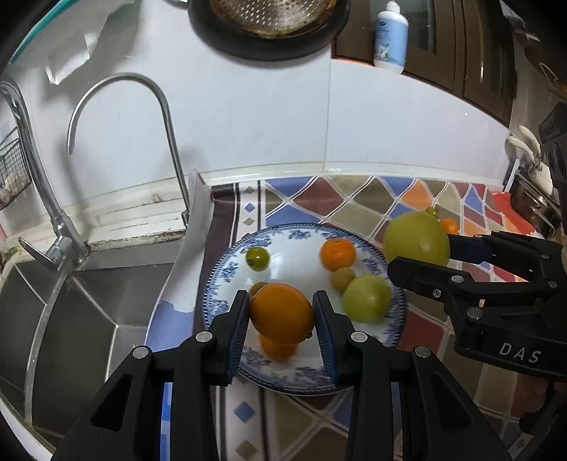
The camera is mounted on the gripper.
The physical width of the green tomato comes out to 2.8 centimeters.
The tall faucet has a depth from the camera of 17.6 centimeters.
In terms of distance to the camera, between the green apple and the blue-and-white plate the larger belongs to the green apple.
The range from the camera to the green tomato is 23.7 centimeters.
